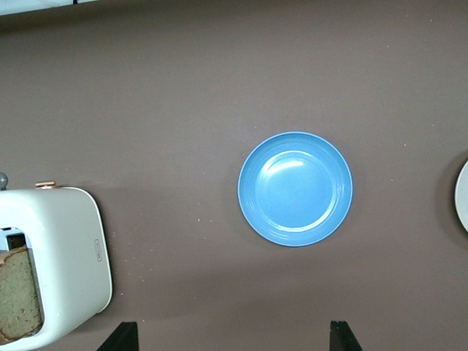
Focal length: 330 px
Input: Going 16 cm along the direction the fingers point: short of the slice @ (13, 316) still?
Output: Yes.
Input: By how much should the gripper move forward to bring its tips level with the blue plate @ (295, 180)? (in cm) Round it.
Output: Only counting the approach direction, the blue plate @ (295, 180) is forward of the fingertip plane by 42 cm.
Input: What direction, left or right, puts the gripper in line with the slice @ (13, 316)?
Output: Relative to the gripper, the slice @ (13, 316) is on the left.
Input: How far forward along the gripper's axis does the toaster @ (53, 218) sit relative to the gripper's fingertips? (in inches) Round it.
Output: To be level with the toaster @ (53, 218), the gripper must still advance 12 in.
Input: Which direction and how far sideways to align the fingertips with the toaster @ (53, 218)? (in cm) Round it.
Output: The side-to-side move that centers the gripper on the toaster @ (53, 218) is 28 cm to the left.
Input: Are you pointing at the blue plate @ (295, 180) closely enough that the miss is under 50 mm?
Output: No.
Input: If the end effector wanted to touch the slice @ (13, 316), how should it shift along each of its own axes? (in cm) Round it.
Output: Measured from the fingertips in the gripper frame, the slice @ (13, 316) lies 29 cm to the left, 10 cm down and 23 cm forward.
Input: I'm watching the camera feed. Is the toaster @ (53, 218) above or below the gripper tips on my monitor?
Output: The toaster @ (53, 218) appears above the gripper tips in the image.
